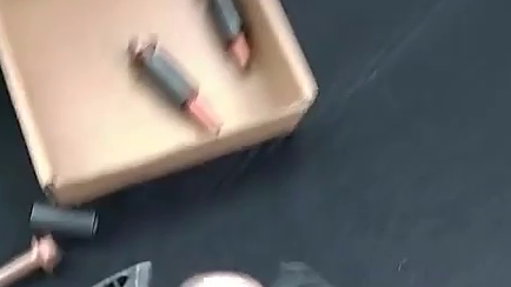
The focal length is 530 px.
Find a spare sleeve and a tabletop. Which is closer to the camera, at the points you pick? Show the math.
Spare sleeve: at (61, 221), depth ≈ 27.5 cm
Tabletop: at (417, 95), depth ≈ 32.5 cm
Depths: 27.5 < 32.5
Closer to the camera: spare sleeve
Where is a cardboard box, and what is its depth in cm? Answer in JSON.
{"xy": [61, 60], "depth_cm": 29.6}
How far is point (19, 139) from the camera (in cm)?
29.5
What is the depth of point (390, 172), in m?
0.31
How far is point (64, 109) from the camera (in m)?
0.29
